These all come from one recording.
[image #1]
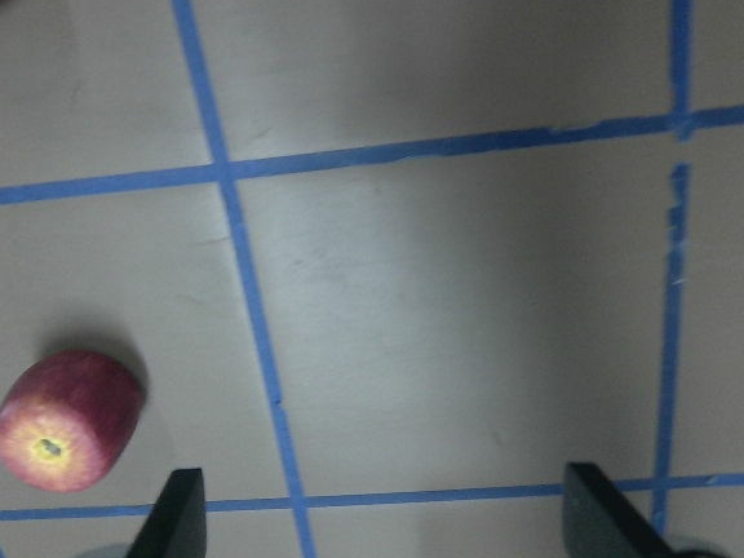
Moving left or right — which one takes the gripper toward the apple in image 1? left
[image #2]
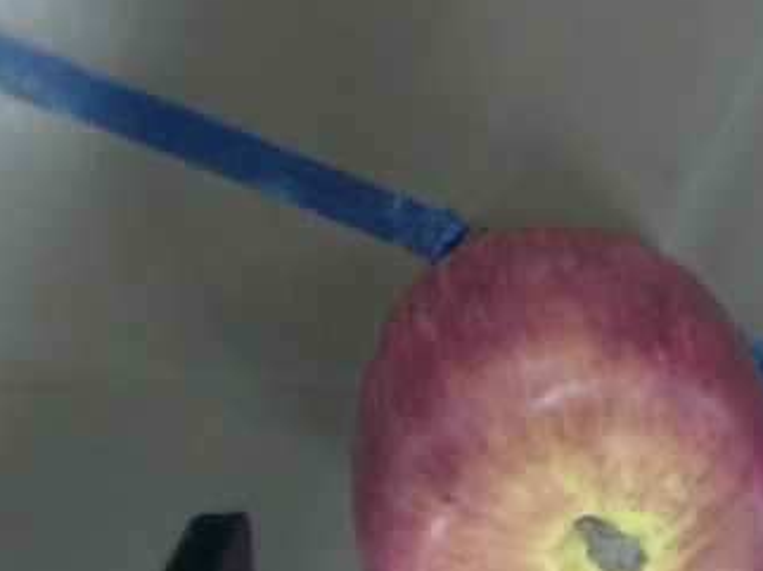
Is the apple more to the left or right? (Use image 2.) right
